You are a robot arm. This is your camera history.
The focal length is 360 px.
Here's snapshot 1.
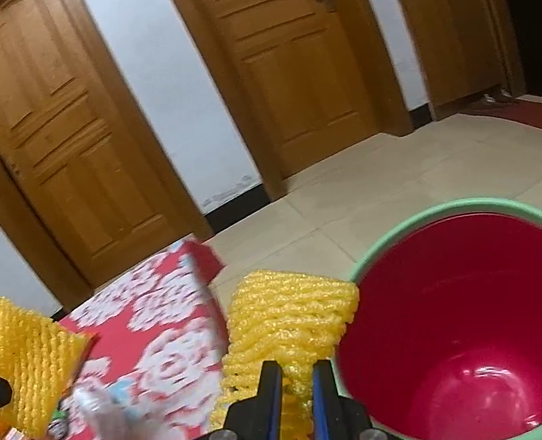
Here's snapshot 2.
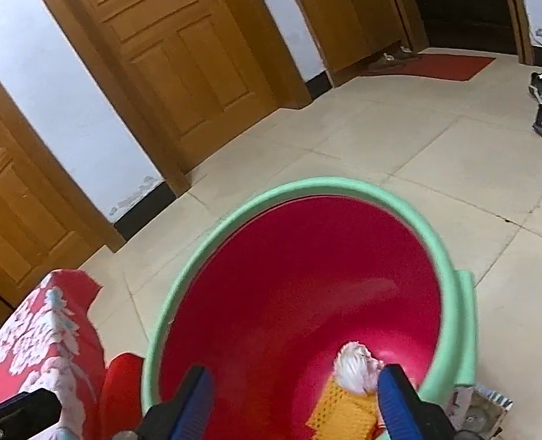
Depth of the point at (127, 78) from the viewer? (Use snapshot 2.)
approximately 1678 millimeters
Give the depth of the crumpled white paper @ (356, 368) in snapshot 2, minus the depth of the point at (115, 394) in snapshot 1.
81 millimeters
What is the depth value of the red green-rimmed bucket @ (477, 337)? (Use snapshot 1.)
approximately 373 millimeters
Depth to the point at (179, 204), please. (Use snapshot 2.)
approximately 1789 millimeters
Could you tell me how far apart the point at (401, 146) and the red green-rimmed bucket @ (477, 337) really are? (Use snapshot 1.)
approximately 1691 millimeters
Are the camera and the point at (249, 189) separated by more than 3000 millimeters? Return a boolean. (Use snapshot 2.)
false
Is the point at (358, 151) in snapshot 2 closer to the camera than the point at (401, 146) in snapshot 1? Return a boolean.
true
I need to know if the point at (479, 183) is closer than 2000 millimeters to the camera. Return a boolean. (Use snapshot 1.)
true
